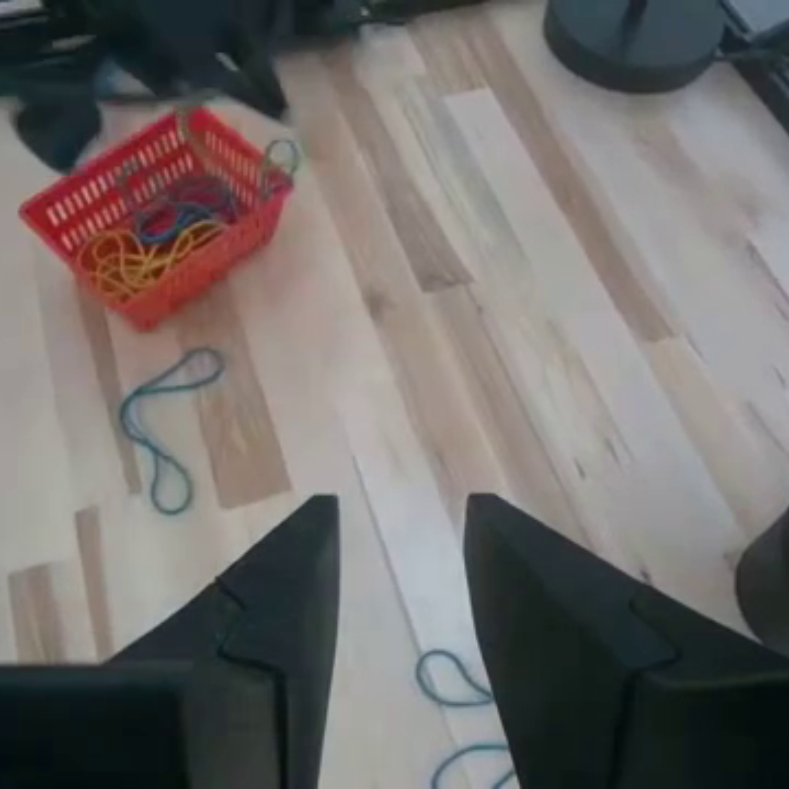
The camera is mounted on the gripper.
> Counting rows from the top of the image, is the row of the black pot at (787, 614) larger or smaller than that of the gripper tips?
larger
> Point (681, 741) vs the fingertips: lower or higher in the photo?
lower
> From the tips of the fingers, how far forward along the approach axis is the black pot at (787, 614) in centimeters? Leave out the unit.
21.7
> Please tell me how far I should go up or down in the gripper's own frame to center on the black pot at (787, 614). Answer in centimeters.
18.4 down
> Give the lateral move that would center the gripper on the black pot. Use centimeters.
22.9 right
